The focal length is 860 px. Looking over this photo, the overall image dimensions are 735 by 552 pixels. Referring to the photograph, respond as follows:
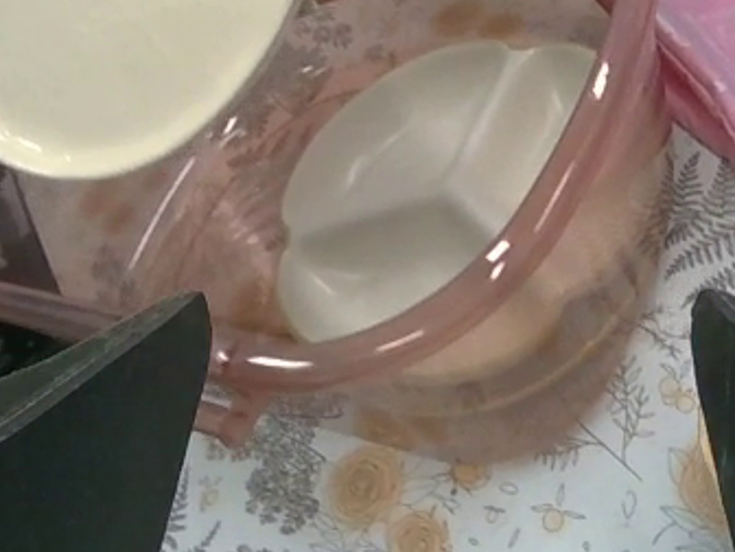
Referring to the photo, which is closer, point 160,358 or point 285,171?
point 160,358

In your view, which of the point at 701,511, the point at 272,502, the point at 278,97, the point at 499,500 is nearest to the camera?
the point at 701,511

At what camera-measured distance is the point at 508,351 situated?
0.37 m

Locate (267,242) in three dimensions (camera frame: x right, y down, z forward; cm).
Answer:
(-6.2, -2.2, 55.2)

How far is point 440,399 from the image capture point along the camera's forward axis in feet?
1.25

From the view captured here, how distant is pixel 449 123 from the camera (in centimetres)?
45.5

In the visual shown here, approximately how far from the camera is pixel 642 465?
36.4cm

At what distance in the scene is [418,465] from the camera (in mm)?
417

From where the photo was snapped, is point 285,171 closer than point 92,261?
Yes

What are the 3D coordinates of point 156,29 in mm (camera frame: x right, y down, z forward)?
(-68, -80, 282)

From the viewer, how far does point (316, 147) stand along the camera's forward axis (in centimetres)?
49.4

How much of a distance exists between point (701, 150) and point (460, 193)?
5.13 inches

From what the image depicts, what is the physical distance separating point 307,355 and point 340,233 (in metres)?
0.18

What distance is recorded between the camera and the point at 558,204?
0.26 metres

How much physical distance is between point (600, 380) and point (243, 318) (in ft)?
0.74

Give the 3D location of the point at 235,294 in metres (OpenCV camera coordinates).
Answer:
(-0.080, 0.010, 0.541)

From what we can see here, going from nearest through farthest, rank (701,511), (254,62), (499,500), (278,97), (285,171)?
(254,62) < (701,511) < (499,500) < (285,171) < (278,97)

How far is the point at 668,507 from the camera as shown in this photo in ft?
1.15

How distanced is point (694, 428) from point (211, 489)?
25.1 cm

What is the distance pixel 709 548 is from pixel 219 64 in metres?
0.26

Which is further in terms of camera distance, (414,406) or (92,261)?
(92,261)

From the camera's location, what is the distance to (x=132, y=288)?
1.929 ft

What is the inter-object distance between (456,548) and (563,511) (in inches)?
2.01
